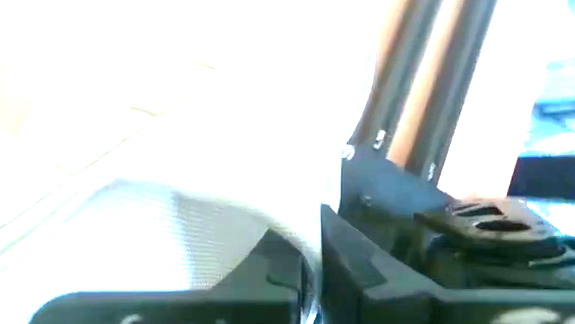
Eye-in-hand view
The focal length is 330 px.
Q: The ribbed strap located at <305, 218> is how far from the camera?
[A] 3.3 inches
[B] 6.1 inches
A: A
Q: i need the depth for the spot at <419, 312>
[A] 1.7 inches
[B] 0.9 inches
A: A
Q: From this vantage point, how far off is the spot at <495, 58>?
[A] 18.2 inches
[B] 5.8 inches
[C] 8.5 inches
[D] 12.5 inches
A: D
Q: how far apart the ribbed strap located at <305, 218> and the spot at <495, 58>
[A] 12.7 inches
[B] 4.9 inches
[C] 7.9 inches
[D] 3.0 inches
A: A
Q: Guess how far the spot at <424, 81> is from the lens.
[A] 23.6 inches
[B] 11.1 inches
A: B
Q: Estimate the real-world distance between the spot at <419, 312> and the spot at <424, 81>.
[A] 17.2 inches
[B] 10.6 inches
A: B
